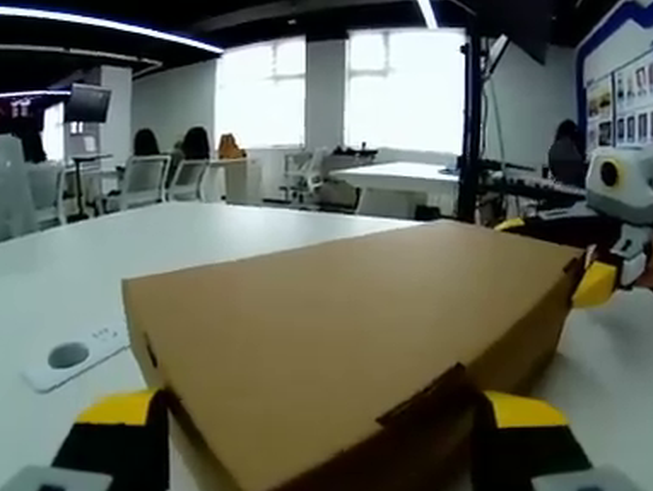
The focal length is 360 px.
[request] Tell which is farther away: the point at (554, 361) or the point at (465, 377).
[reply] It's the point at (554, 361).
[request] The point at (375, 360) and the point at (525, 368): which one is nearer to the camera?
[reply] That would be the point at (375, 360).
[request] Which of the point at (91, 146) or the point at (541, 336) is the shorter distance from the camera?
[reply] Should be the point at (541, 336).
